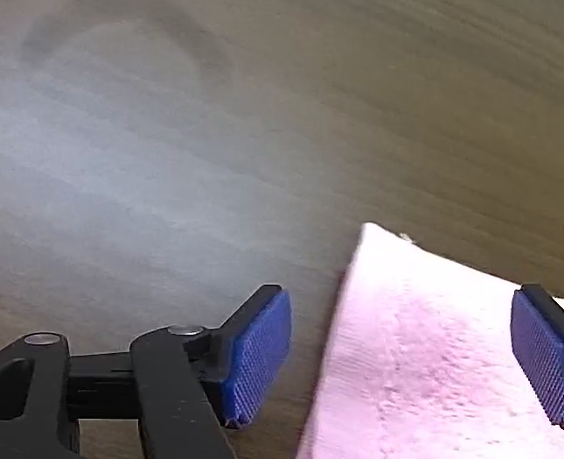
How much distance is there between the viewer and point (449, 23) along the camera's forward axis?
0.350 metres

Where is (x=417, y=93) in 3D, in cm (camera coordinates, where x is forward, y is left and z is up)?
(29.3, -6.2, 6.3)

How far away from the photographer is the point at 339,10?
0.313 meters

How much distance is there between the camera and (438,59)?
1.048 feet

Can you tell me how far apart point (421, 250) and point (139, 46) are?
13.1 cm

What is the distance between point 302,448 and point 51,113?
13.1 cm

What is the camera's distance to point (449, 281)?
22.0cm

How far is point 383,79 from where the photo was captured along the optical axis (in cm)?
28.9

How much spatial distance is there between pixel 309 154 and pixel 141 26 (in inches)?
3.40

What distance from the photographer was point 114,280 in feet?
0.590

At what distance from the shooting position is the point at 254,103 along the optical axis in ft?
0.809

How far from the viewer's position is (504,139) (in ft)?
0.968

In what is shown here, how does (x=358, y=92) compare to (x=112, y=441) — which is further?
(x=358, y=92)

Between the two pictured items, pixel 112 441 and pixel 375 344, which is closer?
pixel 112 441

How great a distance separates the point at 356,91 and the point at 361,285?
103 millimetres

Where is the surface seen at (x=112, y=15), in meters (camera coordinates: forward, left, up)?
(0.249, 0.071, 0.083)

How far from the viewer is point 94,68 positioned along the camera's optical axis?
0.227 metres

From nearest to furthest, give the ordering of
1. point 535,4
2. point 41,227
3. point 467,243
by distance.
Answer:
point 41,227 → point 467,243 → point 535,4

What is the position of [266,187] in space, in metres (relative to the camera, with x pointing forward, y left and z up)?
(0.223, 0.005, 0.014)

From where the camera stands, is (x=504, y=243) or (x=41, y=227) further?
(x=504, y=243)

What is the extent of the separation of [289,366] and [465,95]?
0.184 m

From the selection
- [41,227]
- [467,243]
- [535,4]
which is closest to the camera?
[41,227]

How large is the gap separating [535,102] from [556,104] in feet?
0.058
